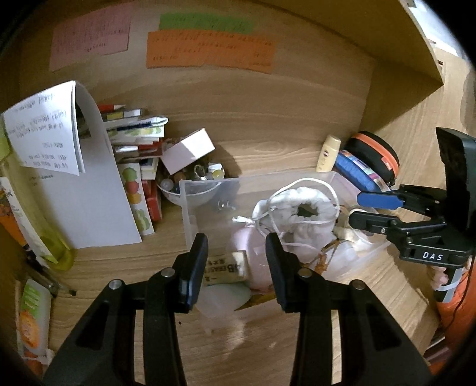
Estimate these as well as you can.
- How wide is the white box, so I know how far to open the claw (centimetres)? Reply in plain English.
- Just about 3.4 cm.
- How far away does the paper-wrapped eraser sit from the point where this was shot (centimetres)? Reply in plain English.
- That's 13.3 cm.
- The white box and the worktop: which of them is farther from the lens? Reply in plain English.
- The worktop, I'd say.
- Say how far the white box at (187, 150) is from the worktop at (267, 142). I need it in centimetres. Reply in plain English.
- Estimated: 18.6 cm.
